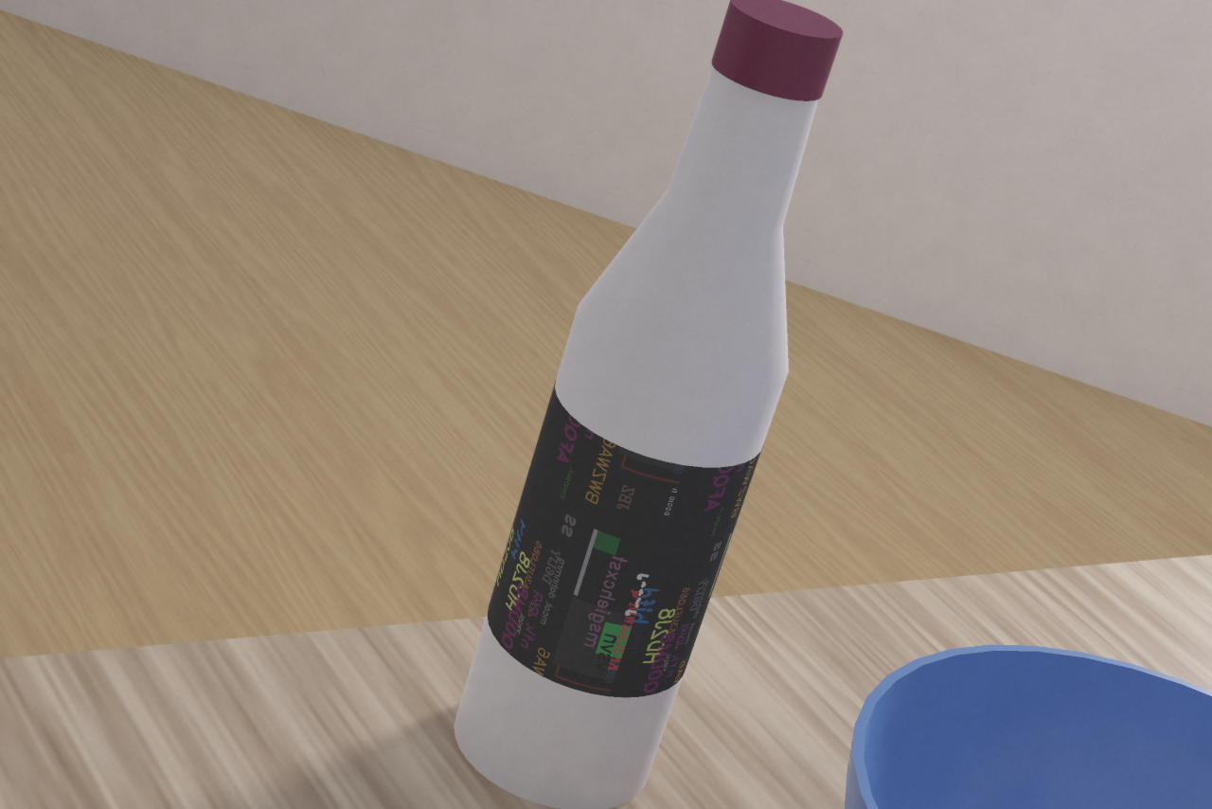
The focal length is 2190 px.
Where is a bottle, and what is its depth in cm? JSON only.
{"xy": [650, 440], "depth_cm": 57.7}
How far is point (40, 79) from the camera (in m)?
3.626
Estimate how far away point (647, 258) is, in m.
0.574
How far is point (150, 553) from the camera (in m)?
2.426
